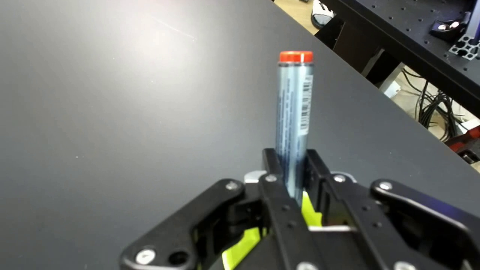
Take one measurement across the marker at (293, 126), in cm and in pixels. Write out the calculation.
Physical size ≈ 1.8 cm
Opposite edges: (276, 126), (308, 127)
Size in the image = √((308 - 276)² + (127 - 126)²) = 32 px
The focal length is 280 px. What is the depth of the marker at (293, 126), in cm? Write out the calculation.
Depth = focal length × physical size / size in the image = 280 × 1.8 / 32 = 15.8 cm
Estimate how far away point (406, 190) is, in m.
0.12
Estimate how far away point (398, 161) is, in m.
0.32
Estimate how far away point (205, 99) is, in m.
0.36
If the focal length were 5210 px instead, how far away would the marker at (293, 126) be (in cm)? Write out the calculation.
Depth = focal length × physical size / size in the image = 5210 × 1.8 / 32 = 293.1 cm
